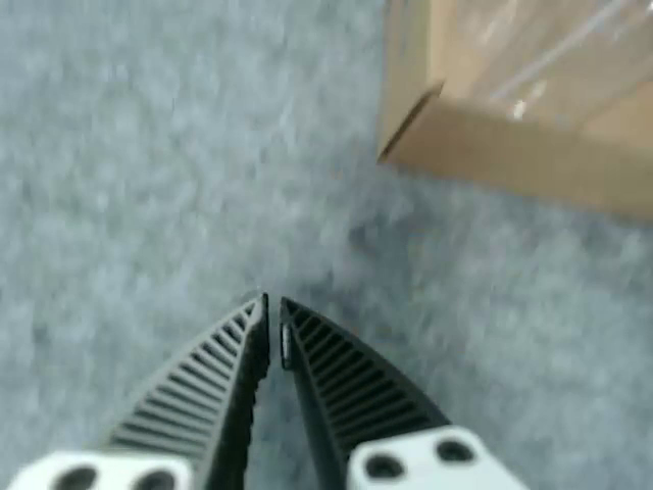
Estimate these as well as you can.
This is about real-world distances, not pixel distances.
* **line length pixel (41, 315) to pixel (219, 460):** 9.4 cm.
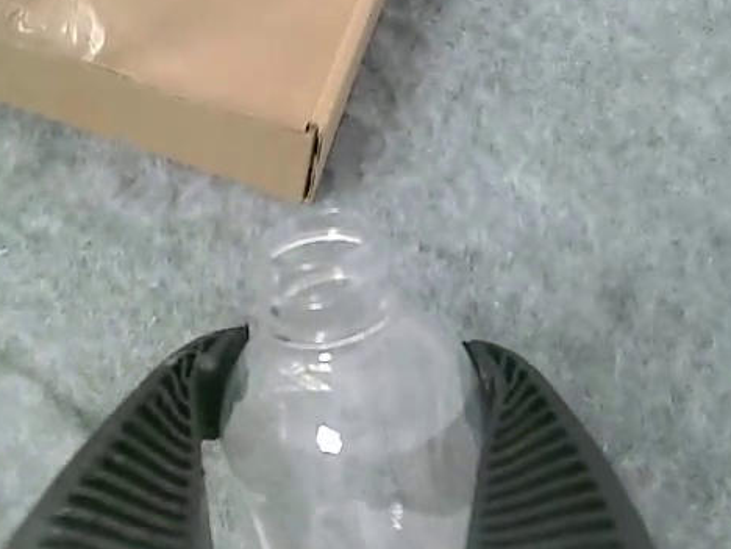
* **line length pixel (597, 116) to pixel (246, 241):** 13.8 cm.
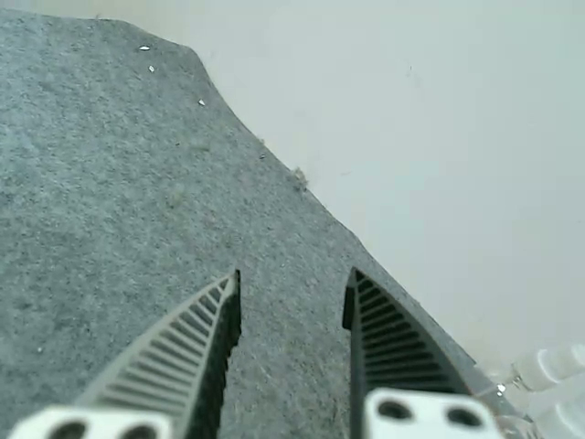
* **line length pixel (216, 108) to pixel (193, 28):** 15.8 cm.
